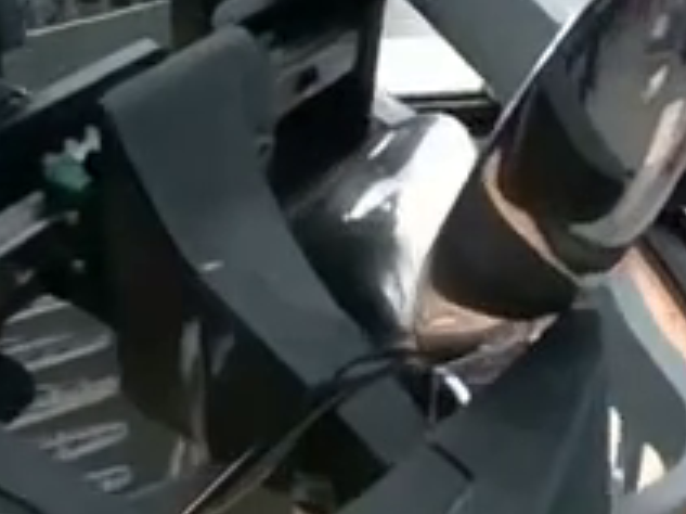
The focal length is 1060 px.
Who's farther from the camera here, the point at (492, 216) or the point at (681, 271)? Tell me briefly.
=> The point at (681, 271) is the farther one.
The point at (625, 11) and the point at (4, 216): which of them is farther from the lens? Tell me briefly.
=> The point at (4, 216) lies farther out.
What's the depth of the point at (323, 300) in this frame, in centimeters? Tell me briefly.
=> 13.9 cm.
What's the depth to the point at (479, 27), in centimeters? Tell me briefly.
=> Depth: 17.3 cm.
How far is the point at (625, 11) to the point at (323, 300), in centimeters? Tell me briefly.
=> It comes to 5.9 cm.
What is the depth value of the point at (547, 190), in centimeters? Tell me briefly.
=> Its depth is about 10.7 cm.
